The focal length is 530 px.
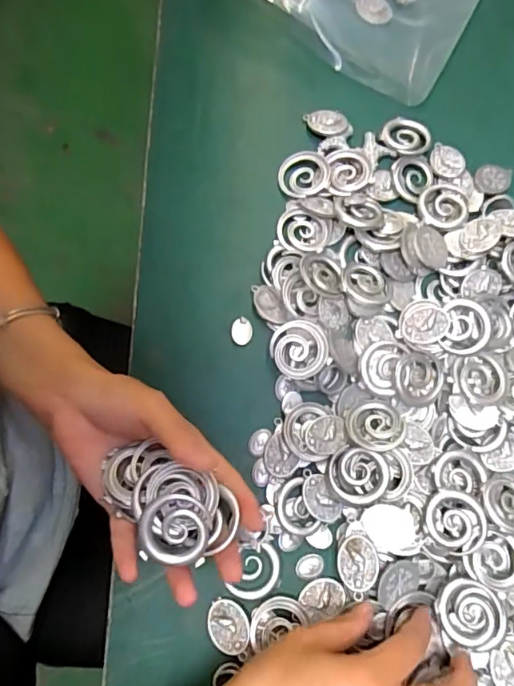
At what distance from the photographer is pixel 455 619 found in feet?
1.102

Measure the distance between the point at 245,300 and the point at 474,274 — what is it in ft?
0.543

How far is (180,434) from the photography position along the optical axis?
28.5 centimetres

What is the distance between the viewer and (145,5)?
51.32 inches

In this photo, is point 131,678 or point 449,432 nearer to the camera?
point 131,678

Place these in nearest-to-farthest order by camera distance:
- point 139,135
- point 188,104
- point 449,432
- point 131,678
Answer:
point 131,678, point 449,432, point 188,104, point 139,135

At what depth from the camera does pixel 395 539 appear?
341 millimetres

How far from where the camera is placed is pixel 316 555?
1.157 ft

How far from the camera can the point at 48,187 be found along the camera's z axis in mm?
1169

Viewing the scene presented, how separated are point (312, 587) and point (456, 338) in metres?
0.192

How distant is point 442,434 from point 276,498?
4.88 inches

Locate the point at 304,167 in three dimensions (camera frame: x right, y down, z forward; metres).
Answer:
(0.036, -0.134, 0.402)

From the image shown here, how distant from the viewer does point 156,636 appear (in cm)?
33.6

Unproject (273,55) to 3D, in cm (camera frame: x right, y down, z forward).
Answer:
(1.4, -24.4, 44.2)

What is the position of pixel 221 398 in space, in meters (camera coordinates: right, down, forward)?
(-0.025, 0.039, 0.375)

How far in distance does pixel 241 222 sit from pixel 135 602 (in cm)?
27.0

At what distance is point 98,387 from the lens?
12.49 inches

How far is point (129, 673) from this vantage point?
1.091 ft

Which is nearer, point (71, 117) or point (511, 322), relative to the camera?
point (511, 322)

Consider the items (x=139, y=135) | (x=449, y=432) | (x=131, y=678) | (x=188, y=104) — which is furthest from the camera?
(x=139, y=135)

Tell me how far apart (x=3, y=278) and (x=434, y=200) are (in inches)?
12.73

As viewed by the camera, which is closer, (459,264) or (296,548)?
(296,548)

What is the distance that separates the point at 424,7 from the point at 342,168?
0.525ft
